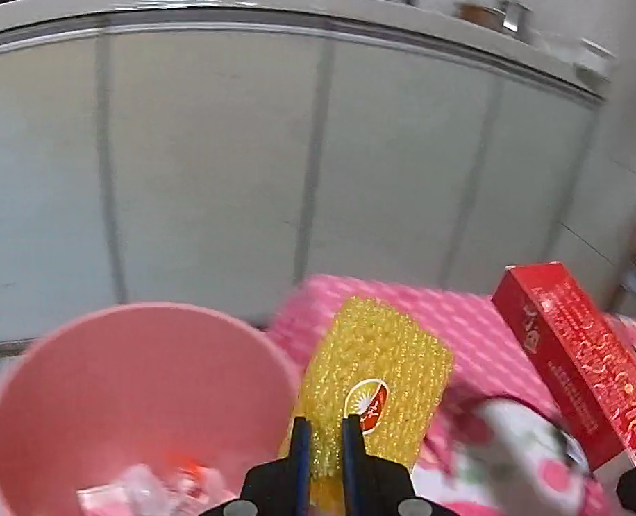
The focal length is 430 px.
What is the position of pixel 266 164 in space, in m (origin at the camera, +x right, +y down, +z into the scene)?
(-0.098, -0.180, 0.803)

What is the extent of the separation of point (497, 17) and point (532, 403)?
44.17 inches

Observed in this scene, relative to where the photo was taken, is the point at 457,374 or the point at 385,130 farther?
the point at 385,130

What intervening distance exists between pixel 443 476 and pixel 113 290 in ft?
2.611

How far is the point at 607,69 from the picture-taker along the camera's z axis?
88.6cm

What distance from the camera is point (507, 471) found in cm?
23.6

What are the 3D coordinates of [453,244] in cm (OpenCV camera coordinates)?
(33.9, -4.0, 104.5)

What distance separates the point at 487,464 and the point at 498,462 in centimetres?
1.0

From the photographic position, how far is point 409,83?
0.792 meters

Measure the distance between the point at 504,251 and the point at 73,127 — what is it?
1.078 m

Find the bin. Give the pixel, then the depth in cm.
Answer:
[137,400], 34.4 cm

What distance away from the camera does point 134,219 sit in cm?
77.3

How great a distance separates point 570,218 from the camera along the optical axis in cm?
108.9

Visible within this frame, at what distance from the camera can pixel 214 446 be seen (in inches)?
14.51

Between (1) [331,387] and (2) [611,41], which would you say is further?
(2) [611,41]

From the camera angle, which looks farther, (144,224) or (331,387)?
(144,224)

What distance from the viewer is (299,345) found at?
35.0cm

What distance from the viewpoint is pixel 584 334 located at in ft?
0.535
